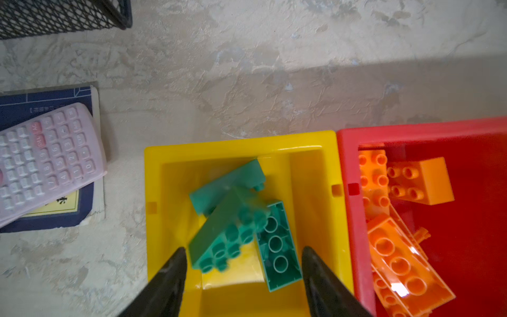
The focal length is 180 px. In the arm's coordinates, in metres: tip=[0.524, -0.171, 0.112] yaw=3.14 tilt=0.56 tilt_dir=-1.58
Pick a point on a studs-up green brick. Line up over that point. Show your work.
Studs-up green brick: at (247, 176)
Where the gripper would land: (241, 215)
Gap right in the picture ≈ 0.005 m
Gap up in the picture ≈ 0.037 m
Picture right, in the arm's axes = (cos(yaw), sin(yaw)) = (cos(3.14), sin(3.14)) = (-1.000, 0.002)
Picture up, in the arm's axes = (-sin(yaw), cos(yaw)) = (-0.002, -1.000)
Move = gap right × picture right + gap up × picture up = 0.005 × (-1.000, 0.002) + 0.037 × (-0.002, -1.000) = (-0.005, -0.037) m
New position = tip + move = (0.524, -0.171) + (-0.005, -0.037) = (0.519, -0.208) m
Length of the move = √((-0.005)² + (-0.037)²) = 0.037 m
Lined up already (within 0.02 m)? 0.037 ≥ 0.02, so no
